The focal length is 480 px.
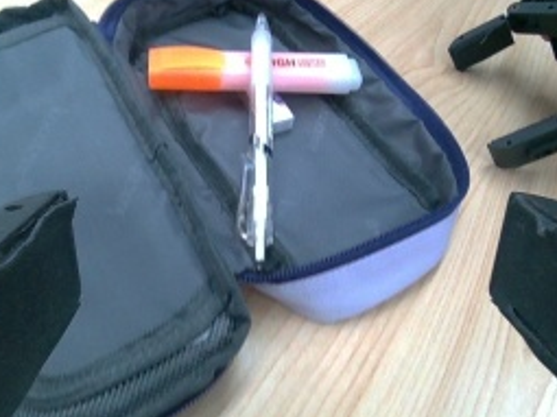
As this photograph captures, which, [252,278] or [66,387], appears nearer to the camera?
[66,387]

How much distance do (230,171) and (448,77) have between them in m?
0.193

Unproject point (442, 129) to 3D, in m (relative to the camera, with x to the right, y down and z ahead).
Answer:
(0.087, -0.042, 0.258)

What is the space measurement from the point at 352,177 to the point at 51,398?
0.575ft

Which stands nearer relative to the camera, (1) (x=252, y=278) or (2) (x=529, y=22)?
(1) (x=252, y=278)

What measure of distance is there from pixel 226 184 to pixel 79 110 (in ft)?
0.255

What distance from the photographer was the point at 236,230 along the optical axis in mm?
222

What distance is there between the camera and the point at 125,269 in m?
0.184

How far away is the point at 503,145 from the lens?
0.280 m

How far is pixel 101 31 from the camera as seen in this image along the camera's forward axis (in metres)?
0.256

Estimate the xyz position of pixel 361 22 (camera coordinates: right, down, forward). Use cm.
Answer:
(6.3, -14.2, 36.9)

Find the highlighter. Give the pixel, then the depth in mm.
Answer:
[219, 70], 259 mm

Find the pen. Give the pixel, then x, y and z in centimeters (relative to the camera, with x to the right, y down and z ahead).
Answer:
(261,145), at (-0.9, -3.1, 23.5)

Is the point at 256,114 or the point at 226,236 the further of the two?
the point at 256,114

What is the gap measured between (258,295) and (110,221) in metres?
0.074

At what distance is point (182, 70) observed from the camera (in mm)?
254

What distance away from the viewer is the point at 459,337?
225mm

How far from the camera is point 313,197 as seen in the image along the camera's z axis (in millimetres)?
246

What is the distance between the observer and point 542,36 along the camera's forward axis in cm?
32.9
